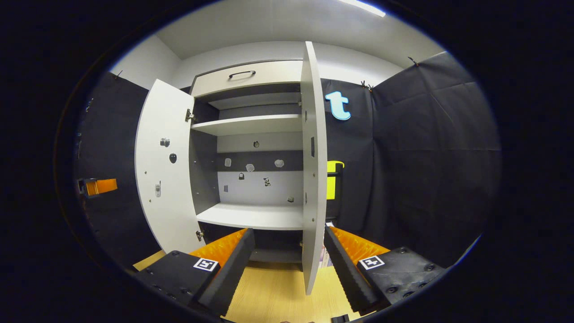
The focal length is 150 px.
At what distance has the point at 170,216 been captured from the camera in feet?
1.367

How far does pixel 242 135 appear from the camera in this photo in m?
0.811

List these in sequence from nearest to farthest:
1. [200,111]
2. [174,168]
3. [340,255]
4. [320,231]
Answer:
[340,255], [320,231], [174,168], [200,111]

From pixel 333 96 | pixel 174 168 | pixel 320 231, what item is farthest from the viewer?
pixel 333 96

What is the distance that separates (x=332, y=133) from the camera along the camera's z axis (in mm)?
1005

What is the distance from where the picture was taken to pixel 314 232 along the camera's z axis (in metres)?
0.247

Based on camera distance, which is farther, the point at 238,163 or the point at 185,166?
the point at 238,163

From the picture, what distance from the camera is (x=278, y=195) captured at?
2.672ft

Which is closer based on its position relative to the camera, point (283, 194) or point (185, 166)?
point (185, 166)

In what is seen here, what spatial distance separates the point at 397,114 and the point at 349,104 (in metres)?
0.418

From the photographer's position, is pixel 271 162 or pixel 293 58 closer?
pixel 293 58

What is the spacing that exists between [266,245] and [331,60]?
184.0 cm

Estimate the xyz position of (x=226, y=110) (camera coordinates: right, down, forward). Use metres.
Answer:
(-0.395, -0.402, 0.804)

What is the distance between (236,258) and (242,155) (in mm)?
775

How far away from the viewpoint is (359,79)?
108.0 centimetres

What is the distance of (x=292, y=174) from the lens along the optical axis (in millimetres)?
811

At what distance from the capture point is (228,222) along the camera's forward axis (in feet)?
1.832

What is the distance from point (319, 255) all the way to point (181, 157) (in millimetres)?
612

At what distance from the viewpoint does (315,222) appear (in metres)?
0.244

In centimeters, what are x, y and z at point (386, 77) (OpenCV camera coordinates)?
(118.9, -119.6, 109.3)

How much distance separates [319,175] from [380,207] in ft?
3.390

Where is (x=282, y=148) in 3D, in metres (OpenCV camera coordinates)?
(-0.032, -0.108, 0.808)

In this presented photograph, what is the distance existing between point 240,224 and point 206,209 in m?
0.273
